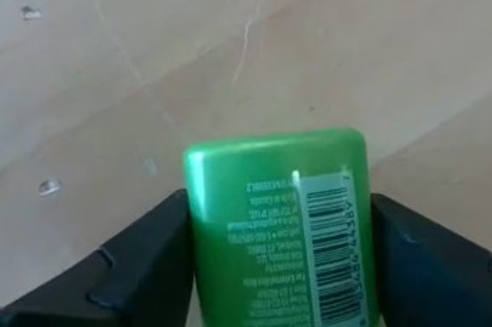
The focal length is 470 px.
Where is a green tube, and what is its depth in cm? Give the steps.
Position in the image: (278, 185)
Edges: (197, 276), (373, 260)
Size in the image = √((373 - 197)² + (276 - 260)²) = 177 px
Real size ≈ 3.1 cm
Depth = focal length × real size / size in the image = 470 × 3.1 / 177 = 8.2 cm
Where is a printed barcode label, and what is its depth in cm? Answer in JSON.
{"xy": [326, 191], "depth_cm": 7.8}
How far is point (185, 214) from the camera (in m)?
0.092
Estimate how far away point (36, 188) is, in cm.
9.5
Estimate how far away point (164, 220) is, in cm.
8.9
